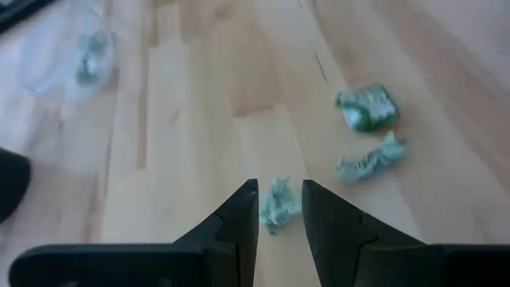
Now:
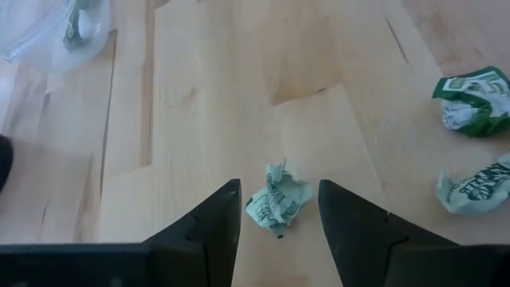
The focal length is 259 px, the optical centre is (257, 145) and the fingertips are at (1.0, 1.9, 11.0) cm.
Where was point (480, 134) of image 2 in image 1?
[366, 130]
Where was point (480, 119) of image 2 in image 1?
[363, 119]
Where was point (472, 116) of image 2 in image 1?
[359, 118]
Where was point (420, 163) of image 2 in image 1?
[331, 151]
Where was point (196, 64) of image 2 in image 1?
[180, 91]
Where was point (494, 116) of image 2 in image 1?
[373, 118]
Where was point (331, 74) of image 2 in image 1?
[276, 94]
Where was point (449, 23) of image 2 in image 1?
[354, 55]
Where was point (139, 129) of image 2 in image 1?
[137, 144]
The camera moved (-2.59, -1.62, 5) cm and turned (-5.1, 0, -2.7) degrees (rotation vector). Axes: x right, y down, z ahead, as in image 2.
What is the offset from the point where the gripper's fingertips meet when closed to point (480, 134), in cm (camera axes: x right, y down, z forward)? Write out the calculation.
Same point in image 1: (366, 130)
Lens distortion: small
With the camera's turn undone = (366, 130) rotated by (5.1, 0, 2.7) degrees = (368, 112)
Shift in x = 368 - 480 = -112 px
Pixels from centre = 368 - 257 = 111 px
Depth = (focal length · move right - pixels from centre · move ahead) / shift = (259 · (-2.59) - 111 · 5) / (-112) = (-670.81 - 555) / (-112) = -1225.81 / (-112) = 10.9 cm
Right of the camera = (x - centre x) · depth / focal length = (480 - 257) · 10.9 / 259 = 9.4 cm
Down from the camera = (y - centre y) · depth / focal length = (134 - 145) · 10.9 / 259 = -0.5 cm
From the fingertips = (right, down, depth) - fingertips = (9.4, -0.5, 10.9) - (1.0, 1.9, 11.0) = (8.4, -2.4, -0.1) cm
Between the fingers? no
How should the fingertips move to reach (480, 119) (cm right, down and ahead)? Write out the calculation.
Same point in image 1: (363, 119)
Lens distortion: small
With the camera's turn undone = (363, 119) rotated by (5.1, 0, 2.7) degrees = (366, 101)
Shift in x = 366 - 480 = -114 px
Pixels from centre = 366 - 257 = 109 px
Depth = (focal length · move right - pixels from centre · move ahead) / shift = (259 · (-2.59) - 109 · 5) / (-114) = (-670.81 - 545) / (-114) = -1215.81 / (-114) = 10.7 cm
Right of the camera = (x - centre x) · depth / focal length = (480 - 257) · 10.7 / 259 = 9.2 cm
Down from the camera = (y - centre y) · depth / focal length = (119 - 145) · 10.7 / 259 = -1.1 cm
From the fingertips = (right, down, depth) - fingertips = (9.2, -1.1, 10.7) - (1.0, 1.9, 11.0) = (8.2, -3.0, -0.3) cm
Between the fingers? no
